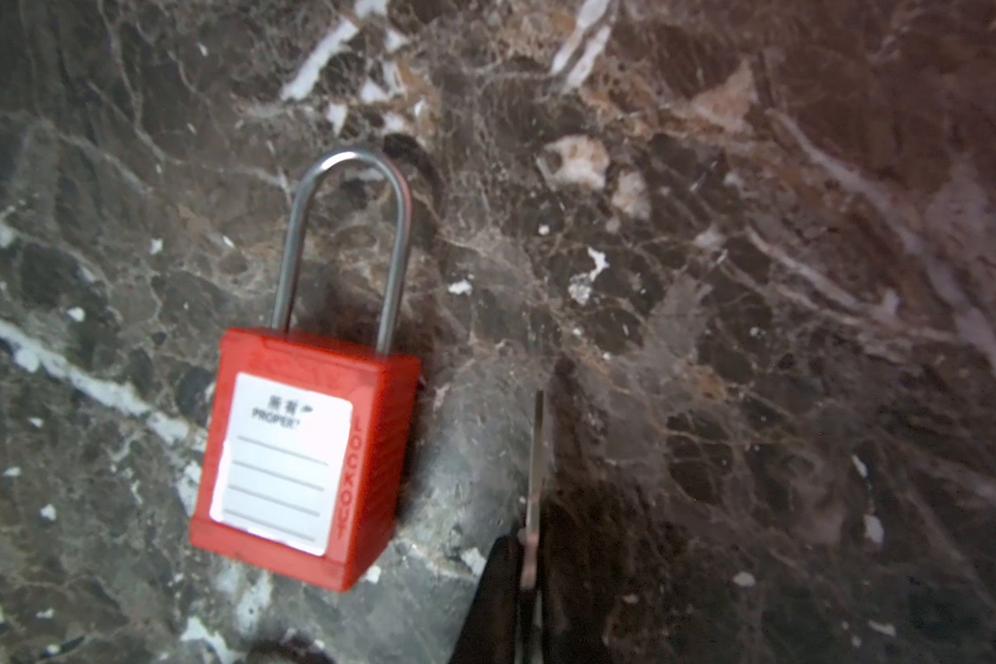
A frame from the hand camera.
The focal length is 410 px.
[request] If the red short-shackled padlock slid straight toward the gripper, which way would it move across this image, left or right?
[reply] right
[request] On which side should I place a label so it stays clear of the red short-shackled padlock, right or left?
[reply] right
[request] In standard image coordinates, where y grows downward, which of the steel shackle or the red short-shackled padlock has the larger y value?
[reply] the red short-shackled padlock
